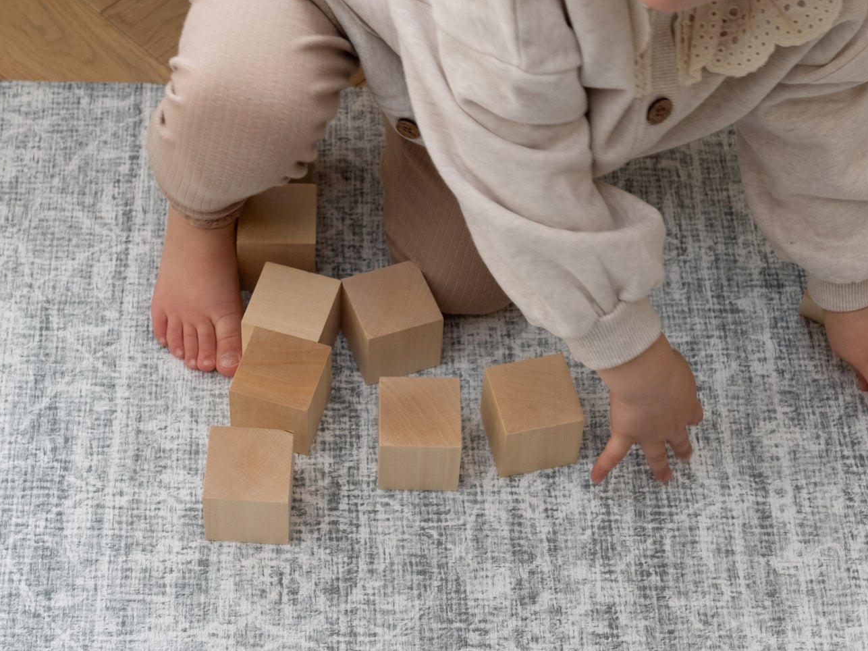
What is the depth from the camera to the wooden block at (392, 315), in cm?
106.2
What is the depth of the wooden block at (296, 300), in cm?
105.4
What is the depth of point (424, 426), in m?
0.997
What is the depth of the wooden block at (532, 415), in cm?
101.3
